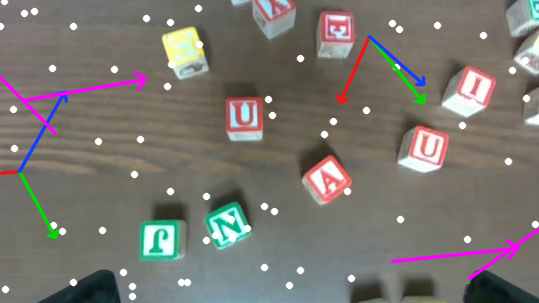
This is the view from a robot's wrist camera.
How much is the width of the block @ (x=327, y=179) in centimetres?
3.4

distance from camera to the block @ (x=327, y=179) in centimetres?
30.1

